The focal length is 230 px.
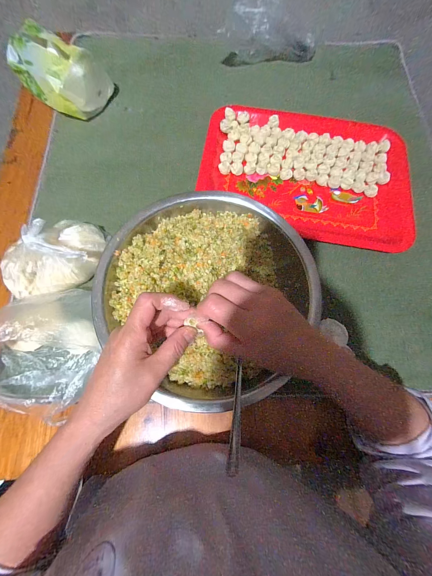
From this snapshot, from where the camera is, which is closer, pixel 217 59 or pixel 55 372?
pixel 55 372

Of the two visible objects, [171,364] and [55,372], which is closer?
[171,364]

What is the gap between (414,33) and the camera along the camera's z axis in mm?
517

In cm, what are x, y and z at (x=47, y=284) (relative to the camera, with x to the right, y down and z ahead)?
(-24.6, -0.5, 34.2)

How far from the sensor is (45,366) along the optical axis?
13.29 inches

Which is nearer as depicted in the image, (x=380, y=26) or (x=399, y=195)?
(x=399, y=195)

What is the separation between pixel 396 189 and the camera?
1.459ft

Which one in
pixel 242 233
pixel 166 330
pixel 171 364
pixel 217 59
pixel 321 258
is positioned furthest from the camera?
pixel 217 59

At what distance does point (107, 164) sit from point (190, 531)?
1.751ft

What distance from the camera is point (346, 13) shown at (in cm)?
53.8

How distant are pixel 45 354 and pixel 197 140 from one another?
44.7 cm

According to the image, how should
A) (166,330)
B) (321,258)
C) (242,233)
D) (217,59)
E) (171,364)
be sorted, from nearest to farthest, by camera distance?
1. (171,364)
2. (166,330)
3. (242,233)
4. (321,258)
5. (217,59)

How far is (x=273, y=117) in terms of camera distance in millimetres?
459

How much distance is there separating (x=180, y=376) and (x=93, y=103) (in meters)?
0.536

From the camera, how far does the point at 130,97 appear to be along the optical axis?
0.495 meters

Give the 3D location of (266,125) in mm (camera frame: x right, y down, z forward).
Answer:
(99, -321, 463)

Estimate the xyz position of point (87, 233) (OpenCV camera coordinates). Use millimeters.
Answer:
(-199, -85, 364)

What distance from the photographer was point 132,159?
0.445 m

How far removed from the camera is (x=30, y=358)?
335 millimetres

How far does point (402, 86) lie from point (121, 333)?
77.5 centimetres

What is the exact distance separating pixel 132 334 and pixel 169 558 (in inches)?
6.88

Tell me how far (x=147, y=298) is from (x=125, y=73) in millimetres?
580

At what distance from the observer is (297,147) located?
45.3 cm
